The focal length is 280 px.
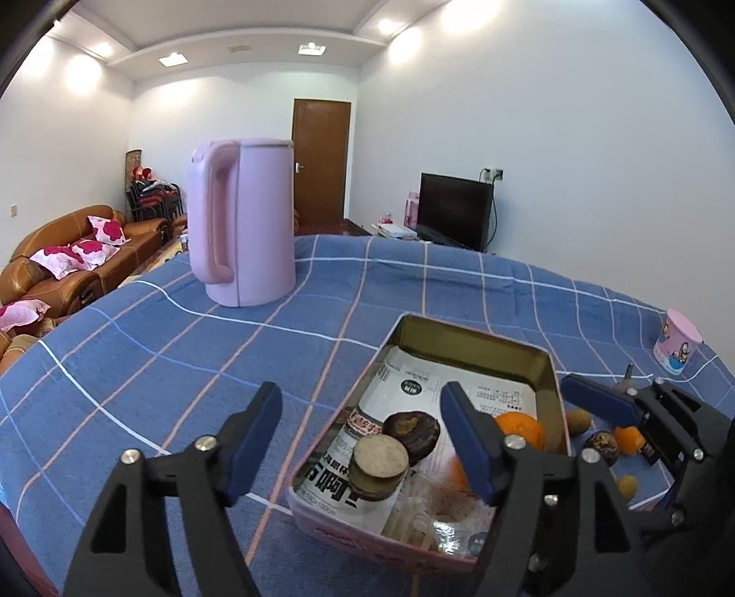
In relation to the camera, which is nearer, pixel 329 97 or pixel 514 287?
pixel 514 287

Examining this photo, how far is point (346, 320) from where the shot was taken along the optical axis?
0.326m

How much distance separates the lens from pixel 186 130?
2.798 metres

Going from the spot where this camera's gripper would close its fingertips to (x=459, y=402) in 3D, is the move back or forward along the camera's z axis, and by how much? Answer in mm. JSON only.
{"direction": "back", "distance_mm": 31}

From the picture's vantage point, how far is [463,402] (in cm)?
9.9

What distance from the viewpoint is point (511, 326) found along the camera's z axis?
1.127 feet

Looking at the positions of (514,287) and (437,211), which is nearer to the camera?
(514,287)

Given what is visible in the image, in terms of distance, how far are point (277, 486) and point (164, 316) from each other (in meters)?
0.261

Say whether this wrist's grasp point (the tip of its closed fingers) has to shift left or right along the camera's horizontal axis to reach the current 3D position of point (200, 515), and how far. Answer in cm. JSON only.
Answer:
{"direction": "left", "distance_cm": 3.7}

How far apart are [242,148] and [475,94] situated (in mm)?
2009

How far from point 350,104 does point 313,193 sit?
1.586 metres

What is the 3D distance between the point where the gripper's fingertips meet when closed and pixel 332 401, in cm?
9.5

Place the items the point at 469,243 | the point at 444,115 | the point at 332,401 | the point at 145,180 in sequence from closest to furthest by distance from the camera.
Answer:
the point at 332,401 → the point at 469,243 → the point at 444,115 → the point at 145,180

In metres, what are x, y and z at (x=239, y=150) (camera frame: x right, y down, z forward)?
(-0.134, -0.182, 0.252)

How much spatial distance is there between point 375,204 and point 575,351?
3.303 meters

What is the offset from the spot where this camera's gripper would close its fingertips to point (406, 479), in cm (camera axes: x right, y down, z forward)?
(3.0, 7.2, 2.7)

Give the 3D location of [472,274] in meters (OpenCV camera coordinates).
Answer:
(0.168, -0.059, 0.394)

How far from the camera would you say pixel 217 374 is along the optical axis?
22.3cm

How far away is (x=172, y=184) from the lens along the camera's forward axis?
10.028ft

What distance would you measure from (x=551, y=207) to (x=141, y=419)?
1645 mm

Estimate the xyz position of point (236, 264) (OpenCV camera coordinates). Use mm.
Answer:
(-151, -61, 318)

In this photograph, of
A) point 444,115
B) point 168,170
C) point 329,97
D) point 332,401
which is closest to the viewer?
point 332,401

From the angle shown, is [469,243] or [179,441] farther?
[469,243]

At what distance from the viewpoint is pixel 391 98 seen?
2.487m

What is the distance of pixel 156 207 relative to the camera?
2.681m

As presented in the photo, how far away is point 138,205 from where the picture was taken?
2584 millimetres

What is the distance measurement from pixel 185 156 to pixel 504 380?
4.460 metres
